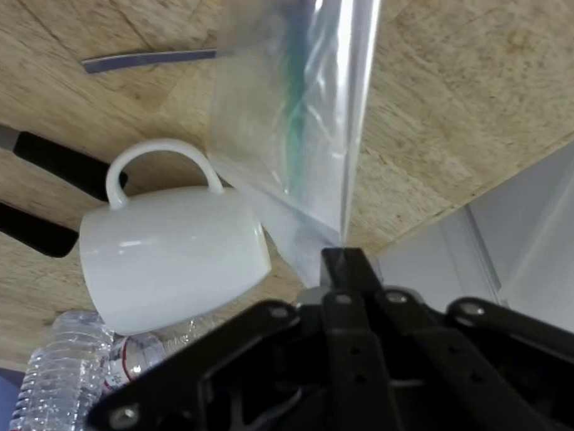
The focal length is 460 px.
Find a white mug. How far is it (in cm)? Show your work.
Position in the image: (169, 253)
Edge pixels: (123, 153), (201, 314)
Apparent size = sqrt((201 - 123)**2 + (314 - 153)**2) = 179 px
Real size ~ 12.0 cm
Depth = focal length * real size / apparent size = 460 * 12.0 / 179 = 30.8 cm
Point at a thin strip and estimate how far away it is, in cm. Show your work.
Position in the image: (150, 60)
Edge pixels: (82, 67), (217, 50)
Apparent size = sqrt((217 - 82)**2 + (67 - 50)**2) = 136 px
Real size ~ 7.9 cm
Depth = focal length * real size / apparent size = 460 * 7.9 / 136 = 26.7 cm
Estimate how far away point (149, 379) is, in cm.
9.5
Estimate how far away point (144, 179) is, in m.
0.335
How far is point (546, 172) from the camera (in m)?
0.473
